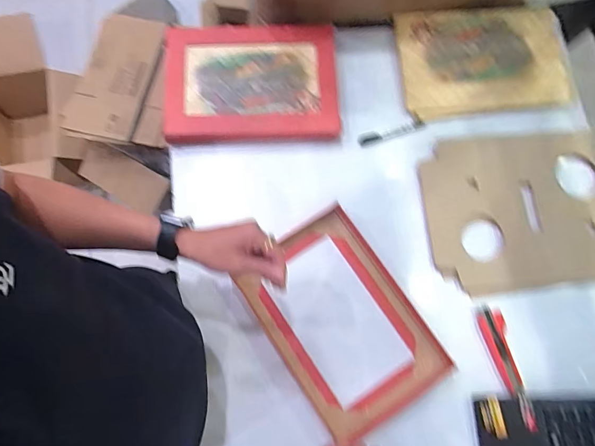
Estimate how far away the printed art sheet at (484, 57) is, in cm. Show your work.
Edges: (399, 70), (566, 49)
Actual size ~ 32.8 cm
Size in pixels = sqrt((566 - 399)**2 + (70 - 49)**2) = 168 px
Focal length ~ 370 px
Depth = focal length * actual size / size in pixels = 370 * 32.8 / 168 = 72.2 cm
